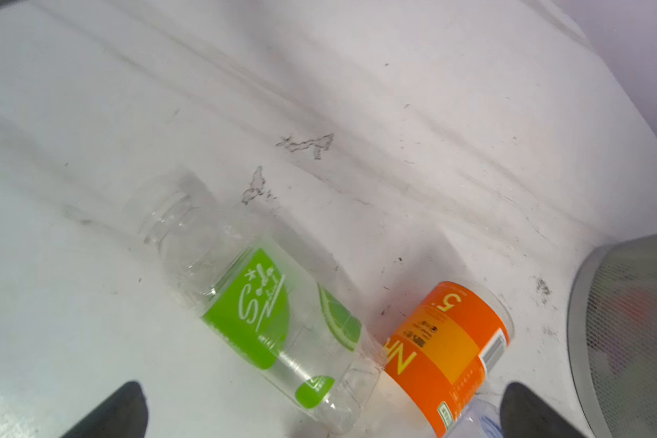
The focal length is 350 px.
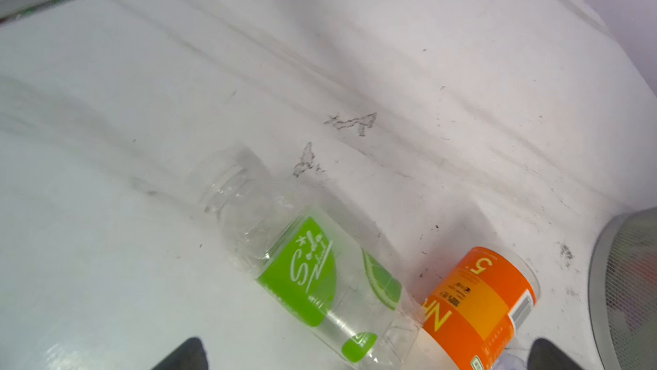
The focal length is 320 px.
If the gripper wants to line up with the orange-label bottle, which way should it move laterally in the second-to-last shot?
right
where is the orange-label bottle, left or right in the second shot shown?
right
